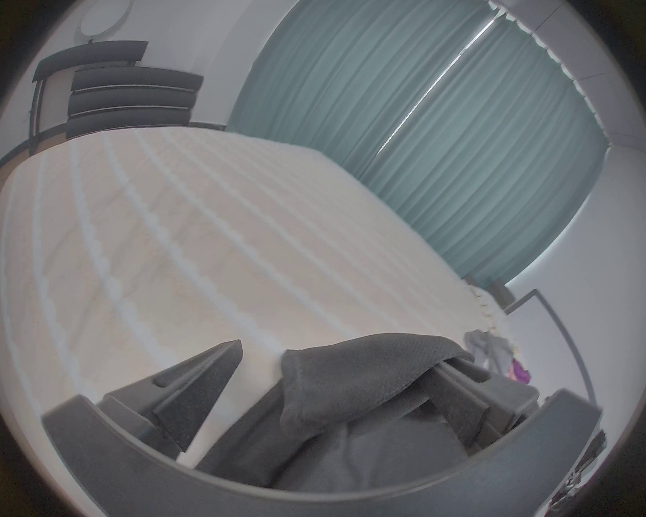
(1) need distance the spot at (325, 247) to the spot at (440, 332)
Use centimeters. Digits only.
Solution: 35.7
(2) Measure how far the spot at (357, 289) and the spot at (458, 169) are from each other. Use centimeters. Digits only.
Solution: 142.2
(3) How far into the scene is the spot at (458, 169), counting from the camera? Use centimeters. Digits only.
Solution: 102.4
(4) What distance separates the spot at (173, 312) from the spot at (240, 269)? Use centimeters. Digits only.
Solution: 8.7
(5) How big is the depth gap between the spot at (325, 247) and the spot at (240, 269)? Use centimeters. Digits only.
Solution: 13.1
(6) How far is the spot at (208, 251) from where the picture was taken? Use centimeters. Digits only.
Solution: 18.3
